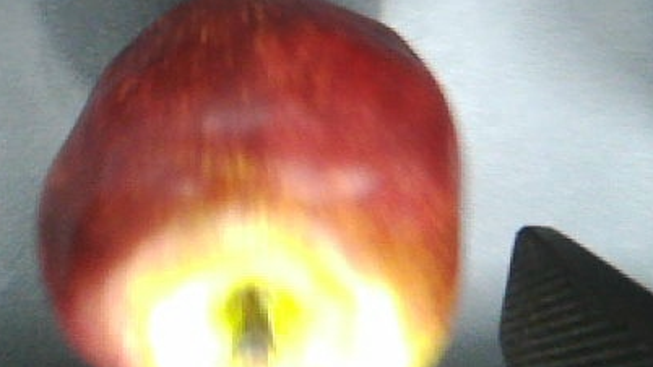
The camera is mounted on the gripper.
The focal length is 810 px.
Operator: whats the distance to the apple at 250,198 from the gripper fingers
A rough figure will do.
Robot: 0.02 m.
